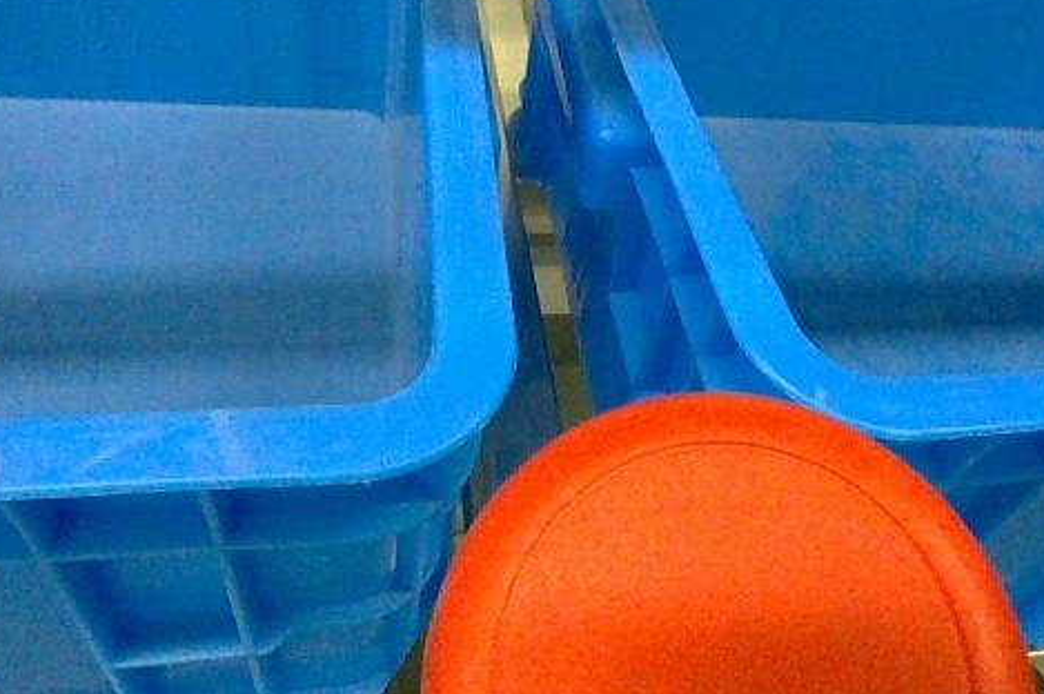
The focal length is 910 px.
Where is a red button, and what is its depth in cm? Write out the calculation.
Position in the image: (733, 615)
Edge pixels: (439, 598), (1007, 598)
Apparent size = 1007 - 439 = 568 px
True size: about 3.8 cm
Distance = focal length * true size / apparent size = 910 * 3.8 / 568 = 6.1 cm
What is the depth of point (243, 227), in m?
0.392
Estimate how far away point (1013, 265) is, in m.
0.484
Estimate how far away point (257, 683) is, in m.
0.198
